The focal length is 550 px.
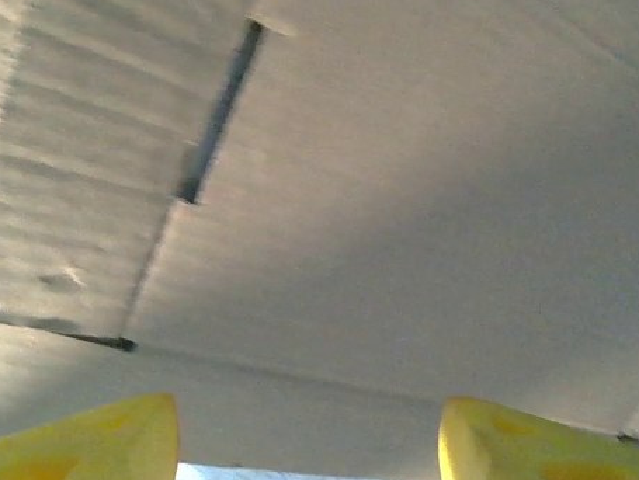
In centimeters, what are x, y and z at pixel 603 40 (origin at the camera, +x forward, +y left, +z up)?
(22.4, -11.6, 8.2)

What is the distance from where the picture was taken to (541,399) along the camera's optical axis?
285 millimetres

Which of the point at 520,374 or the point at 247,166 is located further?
the point at 520,374

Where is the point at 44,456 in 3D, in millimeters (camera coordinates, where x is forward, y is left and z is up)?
(70, 36, -28)

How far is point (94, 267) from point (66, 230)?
0.59 inches

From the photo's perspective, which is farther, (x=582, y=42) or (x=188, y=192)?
(x=582, y=42)

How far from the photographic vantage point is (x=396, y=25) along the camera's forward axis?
187 mm

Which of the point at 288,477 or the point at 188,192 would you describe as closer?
the point at 188,192

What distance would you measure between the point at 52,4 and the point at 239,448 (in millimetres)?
171

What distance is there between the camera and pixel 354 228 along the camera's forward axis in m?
0.21

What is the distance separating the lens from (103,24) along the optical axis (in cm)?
15.2

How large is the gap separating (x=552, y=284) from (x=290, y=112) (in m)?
0.16

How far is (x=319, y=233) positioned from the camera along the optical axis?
0.20 meters

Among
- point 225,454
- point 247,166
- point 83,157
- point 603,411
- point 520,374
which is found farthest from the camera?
point 603,411

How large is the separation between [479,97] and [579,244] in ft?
0.31

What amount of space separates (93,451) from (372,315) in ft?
0.53

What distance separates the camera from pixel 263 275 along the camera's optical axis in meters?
0.20

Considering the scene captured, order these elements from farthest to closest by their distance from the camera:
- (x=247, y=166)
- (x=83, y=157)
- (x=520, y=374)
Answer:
1. (x=520, y=374)
2. (x=247, y=166)
3. (x=83, y=157)

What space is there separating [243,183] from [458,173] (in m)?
0.09

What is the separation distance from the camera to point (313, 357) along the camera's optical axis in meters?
0.22

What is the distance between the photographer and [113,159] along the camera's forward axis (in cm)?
16.5

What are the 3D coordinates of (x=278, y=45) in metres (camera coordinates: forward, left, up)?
(0.173, 0.013, 0.062)

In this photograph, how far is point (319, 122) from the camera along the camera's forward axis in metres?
0.19
